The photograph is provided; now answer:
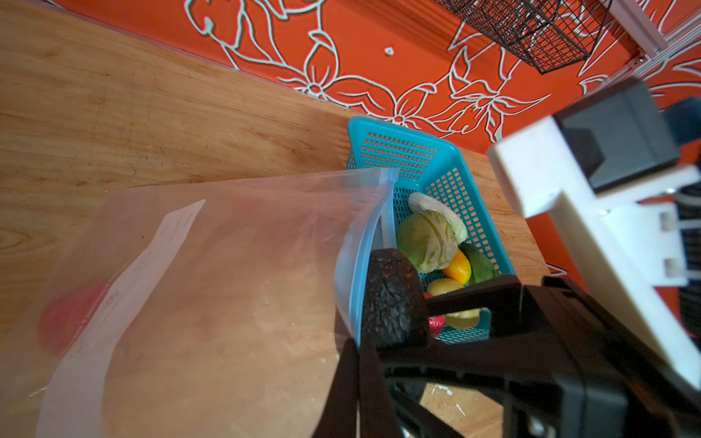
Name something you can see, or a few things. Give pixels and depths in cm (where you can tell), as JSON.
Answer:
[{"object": "bag", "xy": [227, 246]}, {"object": "cucumber", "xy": [428, 203]}, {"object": "potato", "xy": [444, 285]}, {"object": "mango", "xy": [459, 267], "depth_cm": 42.9}]

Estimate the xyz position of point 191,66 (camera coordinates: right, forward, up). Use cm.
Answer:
(-29.0, 43.1, 23.7)

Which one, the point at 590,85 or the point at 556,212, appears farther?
the point at 590,85

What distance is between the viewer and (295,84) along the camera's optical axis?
546mm

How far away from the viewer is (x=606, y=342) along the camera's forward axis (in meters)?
0.09

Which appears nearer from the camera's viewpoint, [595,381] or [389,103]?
[595,381]

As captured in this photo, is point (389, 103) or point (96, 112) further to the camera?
point (389, 103)

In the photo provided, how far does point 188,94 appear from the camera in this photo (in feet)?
1.32

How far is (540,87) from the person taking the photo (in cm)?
63.9

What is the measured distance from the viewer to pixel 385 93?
1.955 ft

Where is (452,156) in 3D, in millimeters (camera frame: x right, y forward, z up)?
(198, 508, 105)

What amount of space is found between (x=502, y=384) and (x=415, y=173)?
1.578 feet

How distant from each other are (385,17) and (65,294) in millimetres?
580

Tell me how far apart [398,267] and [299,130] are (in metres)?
0.41

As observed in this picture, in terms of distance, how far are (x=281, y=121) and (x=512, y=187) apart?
0.45 meters

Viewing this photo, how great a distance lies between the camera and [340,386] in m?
0.07

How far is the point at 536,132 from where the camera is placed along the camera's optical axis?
0.296 ft

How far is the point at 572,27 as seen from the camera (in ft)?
1.68
